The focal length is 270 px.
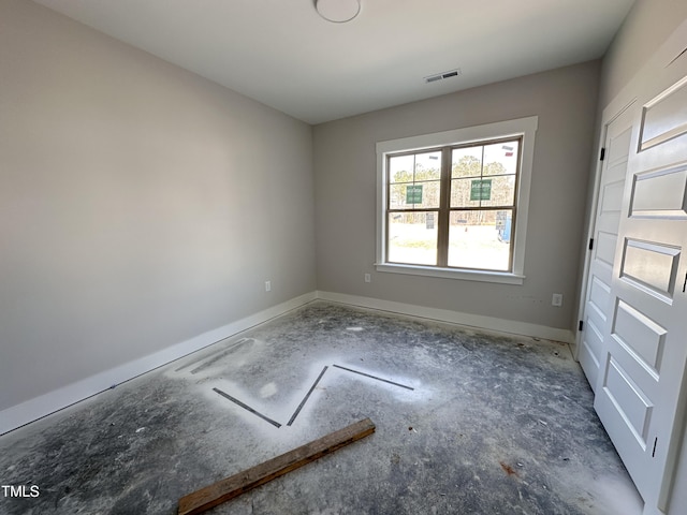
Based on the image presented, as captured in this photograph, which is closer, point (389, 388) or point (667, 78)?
point (667, 78)

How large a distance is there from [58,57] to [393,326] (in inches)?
142

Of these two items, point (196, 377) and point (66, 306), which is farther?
point (196, 377)

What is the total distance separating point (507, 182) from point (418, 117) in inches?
50.2

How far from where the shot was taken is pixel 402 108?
330 cm

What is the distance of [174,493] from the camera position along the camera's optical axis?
1.32 metres

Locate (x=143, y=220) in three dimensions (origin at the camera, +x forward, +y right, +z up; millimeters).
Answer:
(2270, -1694, 313)

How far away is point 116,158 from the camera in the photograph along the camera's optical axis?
209 centimetres

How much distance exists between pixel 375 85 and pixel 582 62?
1.86m

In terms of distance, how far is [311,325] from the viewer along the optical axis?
3301mm

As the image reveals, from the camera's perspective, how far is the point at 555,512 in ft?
3.93

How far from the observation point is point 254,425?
175 cm

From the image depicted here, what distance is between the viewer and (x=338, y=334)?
120 inches

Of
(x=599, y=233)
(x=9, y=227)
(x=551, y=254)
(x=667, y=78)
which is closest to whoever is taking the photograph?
(x=667, y=78)

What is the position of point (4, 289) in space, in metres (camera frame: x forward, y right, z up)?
(1.66, -2.10, -0.20)

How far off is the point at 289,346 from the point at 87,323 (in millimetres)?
1627

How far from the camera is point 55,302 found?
1862 millimetres

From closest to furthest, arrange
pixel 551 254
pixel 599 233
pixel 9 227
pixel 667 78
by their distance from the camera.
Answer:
pixel 667 78
pixel 9 227
pixel 599 233
pixel 551 254

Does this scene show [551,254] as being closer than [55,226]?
No

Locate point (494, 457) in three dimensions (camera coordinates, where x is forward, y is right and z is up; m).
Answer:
(1.48, 0.83, -1.10)

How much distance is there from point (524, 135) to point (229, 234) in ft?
10.7

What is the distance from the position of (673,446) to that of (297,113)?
13.4 ft

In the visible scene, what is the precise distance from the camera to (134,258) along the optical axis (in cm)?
224
